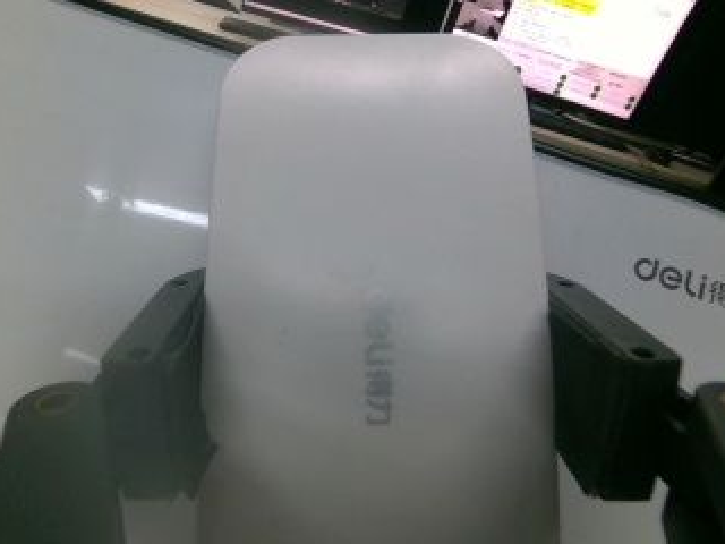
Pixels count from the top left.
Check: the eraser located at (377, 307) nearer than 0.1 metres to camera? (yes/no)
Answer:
yes
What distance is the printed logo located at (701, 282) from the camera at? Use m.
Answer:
0.134 metres.
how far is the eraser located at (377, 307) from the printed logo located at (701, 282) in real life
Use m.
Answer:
Looks like 0.098 metres.
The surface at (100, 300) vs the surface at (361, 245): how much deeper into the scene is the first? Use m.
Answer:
0.032 metres more distance.
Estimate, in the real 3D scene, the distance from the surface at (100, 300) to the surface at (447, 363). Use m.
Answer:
~0.087 metres
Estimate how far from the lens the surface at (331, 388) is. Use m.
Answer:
0.083 metres.
